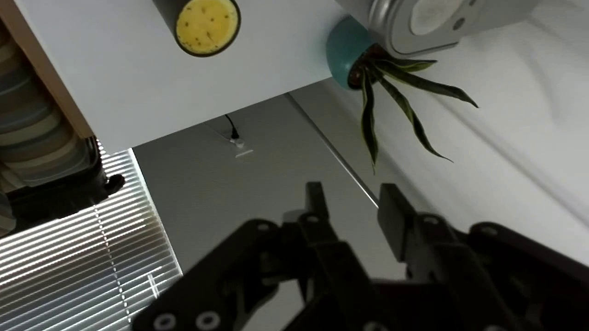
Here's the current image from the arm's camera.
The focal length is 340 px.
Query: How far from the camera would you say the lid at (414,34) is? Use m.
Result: 0.315m
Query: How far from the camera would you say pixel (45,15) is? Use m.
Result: 0.401m
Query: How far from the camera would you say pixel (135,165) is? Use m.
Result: 1.132m
